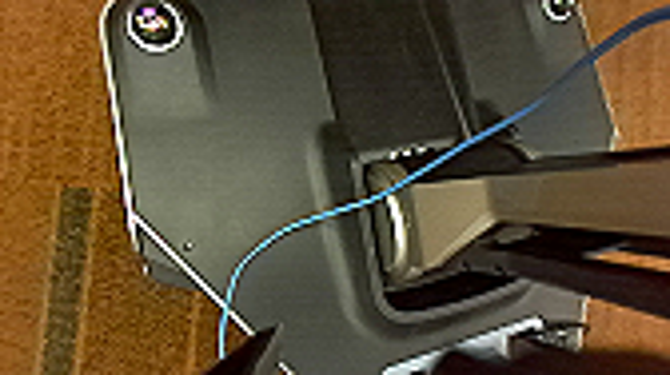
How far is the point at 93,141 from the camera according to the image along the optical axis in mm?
611

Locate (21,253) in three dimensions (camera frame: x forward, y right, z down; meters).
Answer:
(0.587, -0.508, 0.107)

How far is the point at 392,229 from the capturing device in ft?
1.095

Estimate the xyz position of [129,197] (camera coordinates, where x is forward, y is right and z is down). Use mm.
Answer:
(361, -205, 10)

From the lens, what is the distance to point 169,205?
369 millimetres

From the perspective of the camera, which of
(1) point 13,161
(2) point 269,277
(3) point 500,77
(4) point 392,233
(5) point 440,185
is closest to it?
(5) point 440,185

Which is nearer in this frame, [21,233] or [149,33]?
[149,33]

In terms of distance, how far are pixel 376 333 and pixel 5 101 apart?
673mm

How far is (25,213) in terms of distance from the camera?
58.9 cm

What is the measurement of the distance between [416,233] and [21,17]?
713 mm

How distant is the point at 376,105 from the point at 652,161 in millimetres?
319

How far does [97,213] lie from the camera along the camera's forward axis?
2.000 ft

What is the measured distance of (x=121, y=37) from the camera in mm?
375

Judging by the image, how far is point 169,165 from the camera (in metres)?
0.374

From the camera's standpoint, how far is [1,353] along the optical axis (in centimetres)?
57.8

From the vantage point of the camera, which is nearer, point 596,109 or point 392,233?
point 392,233

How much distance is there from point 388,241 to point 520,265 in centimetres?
12.5

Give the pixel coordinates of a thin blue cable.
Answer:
[400,185]
